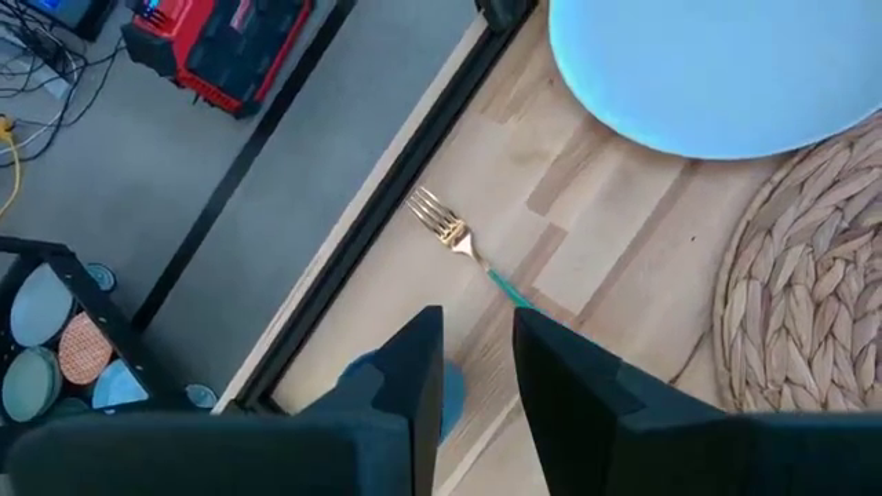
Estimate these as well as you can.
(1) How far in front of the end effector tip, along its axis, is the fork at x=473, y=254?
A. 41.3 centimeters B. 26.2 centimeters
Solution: B.
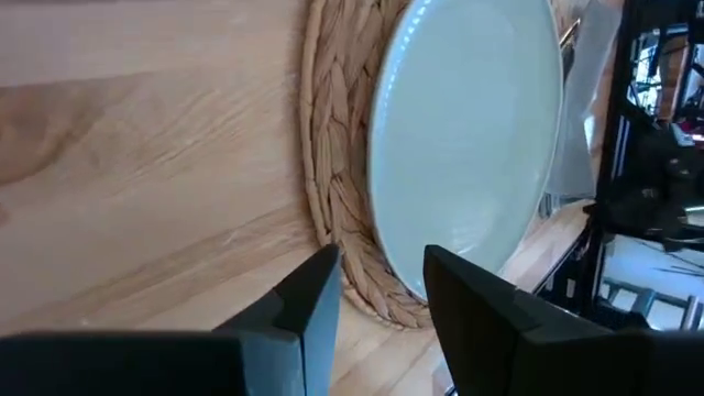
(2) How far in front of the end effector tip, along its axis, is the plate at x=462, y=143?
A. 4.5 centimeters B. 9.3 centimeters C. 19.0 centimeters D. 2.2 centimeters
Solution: C.
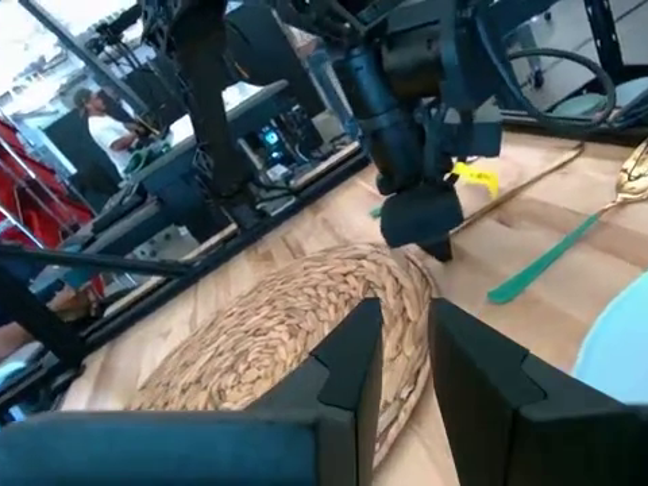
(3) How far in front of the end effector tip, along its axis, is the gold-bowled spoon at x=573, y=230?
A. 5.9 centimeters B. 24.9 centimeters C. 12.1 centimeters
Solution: B.
